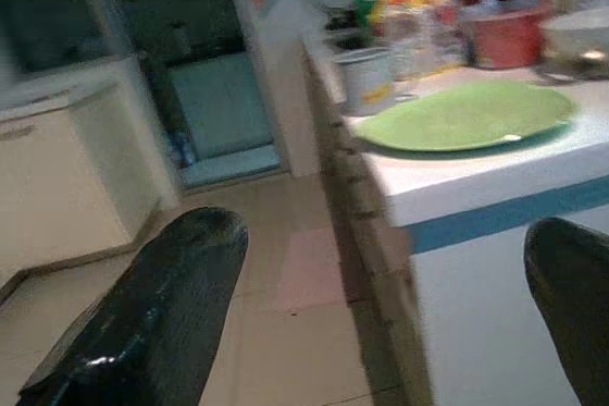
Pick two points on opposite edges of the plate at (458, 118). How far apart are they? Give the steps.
Actual span ≈ 22.7 cm
Opposite edges: (361, 137), (567, 97)
Span in the image = √((567 - 361)² + (137 - 97)²) = 210 px
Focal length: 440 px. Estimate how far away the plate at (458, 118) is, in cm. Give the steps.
Distance from the camera = focal length · actual span / span in the image = 440 · 22.7 / 210 = 47.6 cm
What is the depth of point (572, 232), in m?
0.09
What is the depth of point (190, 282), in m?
0.07
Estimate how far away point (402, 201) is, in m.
0.38
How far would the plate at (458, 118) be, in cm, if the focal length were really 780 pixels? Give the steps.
Distance from the camera = focal length · actual span / span in the image = 780 · 22.7 / 210 = 84.3 cm
